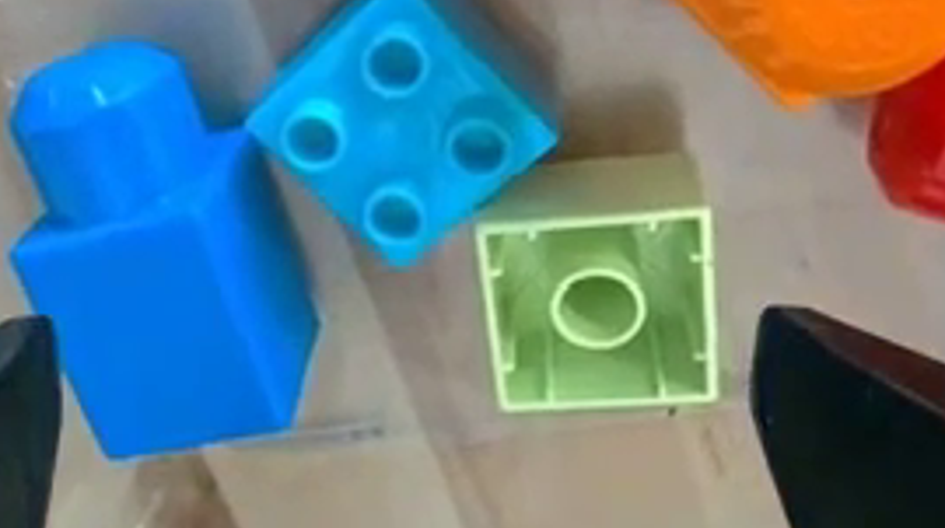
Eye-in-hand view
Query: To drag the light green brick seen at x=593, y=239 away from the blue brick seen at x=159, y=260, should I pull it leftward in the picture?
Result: no
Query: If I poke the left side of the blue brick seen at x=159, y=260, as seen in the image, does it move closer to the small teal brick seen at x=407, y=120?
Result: yes
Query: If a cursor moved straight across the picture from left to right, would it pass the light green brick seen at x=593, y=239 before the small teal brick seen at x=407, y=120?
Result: no
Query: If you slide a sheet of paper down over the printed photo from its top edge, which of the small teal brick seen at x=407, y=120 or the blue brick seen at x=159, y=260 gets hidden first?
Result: the small teal brick
